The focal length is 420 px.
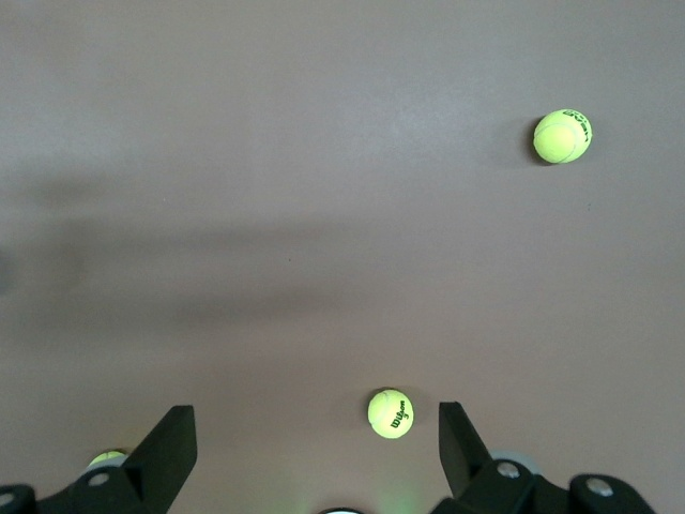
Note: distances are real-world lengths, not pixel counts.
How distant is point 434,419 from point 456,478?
568 millimetres

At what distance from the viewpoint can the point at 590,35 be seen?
532mm

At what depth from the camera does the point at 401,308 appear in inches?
24.31

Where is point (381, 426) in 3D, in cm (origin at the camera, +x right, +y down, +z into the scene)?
(5.3, 24.4, 60.0)

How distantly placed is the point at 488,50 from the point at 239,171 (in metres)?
0.372

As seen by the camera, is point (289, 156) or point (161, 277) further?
point (161, 277)

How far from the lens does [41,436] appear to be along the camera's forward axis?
677 millimetres

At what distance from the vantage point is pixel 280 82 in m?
0.556

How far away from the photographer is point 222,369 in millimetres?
647

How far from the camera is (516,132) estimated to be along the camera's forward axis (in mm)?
560

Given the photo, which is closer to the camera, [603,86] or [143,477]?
[143,477]

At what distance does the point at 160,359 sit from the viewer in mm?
646

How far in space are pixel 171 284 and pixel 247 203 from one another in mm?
170

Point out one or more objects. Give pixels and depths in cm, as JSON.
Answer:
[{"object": "Wilson tennis ball", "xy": [390, 414], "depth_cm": 59.7}]

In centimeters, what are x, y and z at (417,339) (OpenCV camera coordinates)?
(11.0, 12.3, 62.7)

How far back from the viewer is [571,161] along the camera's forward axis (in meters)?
0.534

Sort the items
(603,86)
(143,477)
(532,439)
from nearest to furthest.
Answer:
(143,477), (603,86), (532,439)

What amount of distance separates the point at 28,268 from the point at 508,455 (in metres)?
0.804
